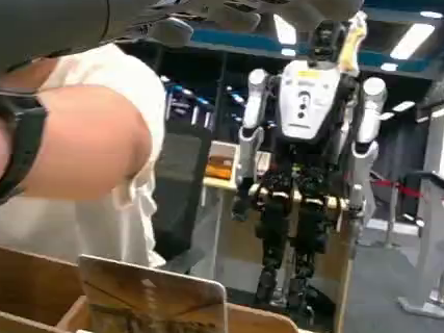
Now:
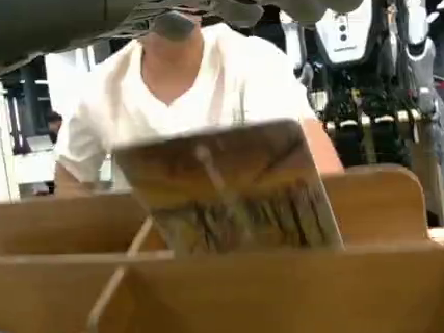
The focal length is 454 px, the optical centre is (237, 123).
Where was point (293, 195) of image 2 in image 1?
[203, 332]
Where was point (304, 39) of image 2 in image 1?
[265, 104]
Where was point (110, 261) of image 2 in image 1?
[43, 328]
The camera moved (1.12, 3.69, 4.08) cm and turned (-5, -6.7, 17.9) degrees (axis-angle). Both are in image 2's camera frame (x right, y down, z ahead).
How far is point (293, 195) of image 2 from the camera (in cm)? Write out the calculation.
Same point in image 1: (203, 332)
Lens distortion: small
Corrected for the turn = (203, 332) rotated by (5, 6.7, -17.9) degrees = (314, 280)
Disparity in y = 280 - 195 = 85 px
Pixels from centre = 280 - 123 = 157 px
Depth = (focal length · move down - pixels from centre · move ahead) / disparity = (454 · 3.69 - 157 · 4.08) / 85 = (1675.26 - 640.56) / 85 = 1034.7 / 85 = 12.2 cm
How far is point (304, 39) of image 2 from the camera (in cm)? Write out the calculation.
Same point in image 1: (265, 104)
Lens distortion: small
Corrected for the turn = (265, 104) rotated by (5, 6.7, -17.9) degrees = (305, 48)
Disparity in y = 48 - 39 = 9 px, too small to triangulate
Depth ≈ 217.6 cm
